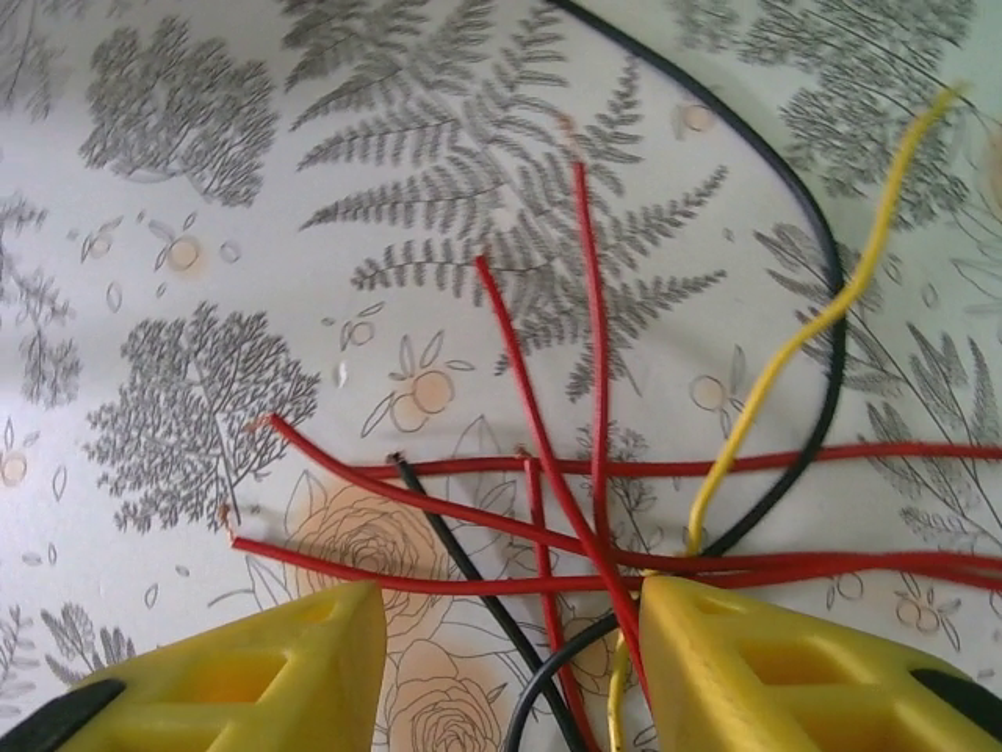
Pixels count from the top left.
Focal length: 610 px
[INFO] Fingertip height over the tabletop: 50 mm
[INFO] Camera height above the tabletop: 148 mm
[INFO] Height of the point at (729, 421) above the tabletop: 0 mm
